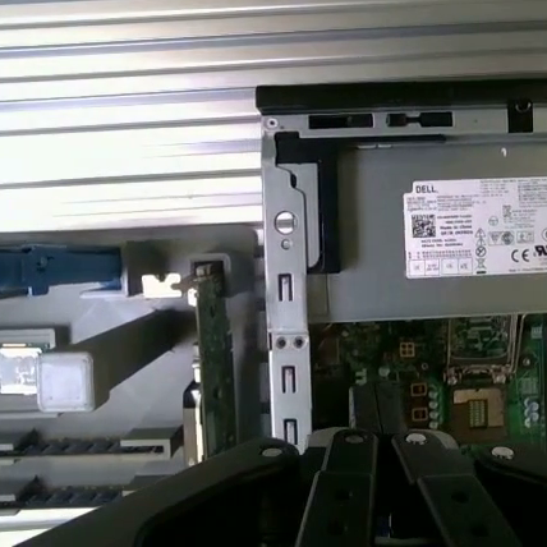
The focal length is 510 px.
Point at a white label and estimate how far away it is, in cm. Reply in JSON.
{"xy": [479, 228], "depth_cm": 22.3}
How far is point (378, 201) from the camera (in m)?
0.222
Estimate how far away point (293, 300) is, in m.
0.207
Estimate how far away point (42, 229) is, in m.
0.375
